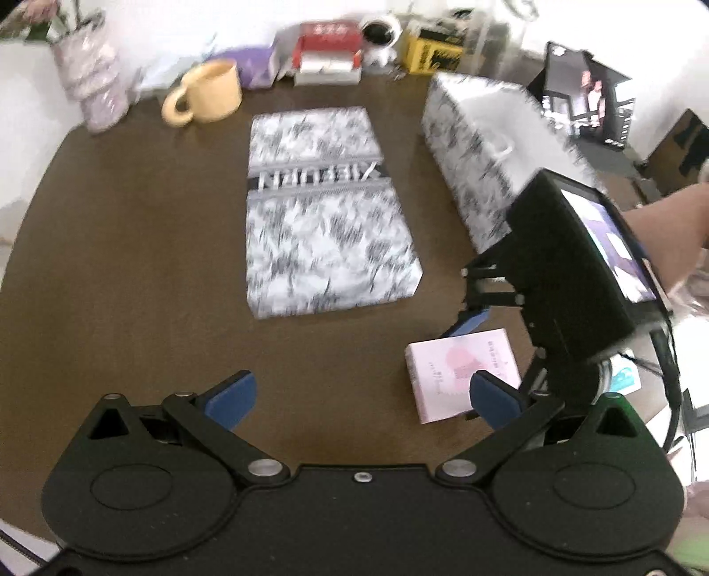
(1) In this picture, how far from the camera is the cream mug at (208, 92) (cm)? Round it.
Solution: 39 cm.
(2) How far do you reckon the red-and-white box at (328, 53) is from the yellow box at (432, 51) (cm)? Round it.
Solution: 20 cm.
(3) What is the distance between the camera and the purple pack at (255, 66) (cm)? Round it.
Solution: 44 cm.
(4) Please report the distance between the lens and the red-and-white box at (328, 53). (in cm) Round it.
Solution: 45 cm.
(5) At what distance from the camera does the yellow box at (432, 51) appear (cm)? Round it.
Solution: 50 cm.
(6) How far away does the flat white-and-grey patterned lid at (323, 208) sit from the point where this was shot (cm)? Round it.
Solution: 32 cm.
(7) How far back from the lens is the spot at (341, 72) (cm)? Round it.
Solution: 48 cm.
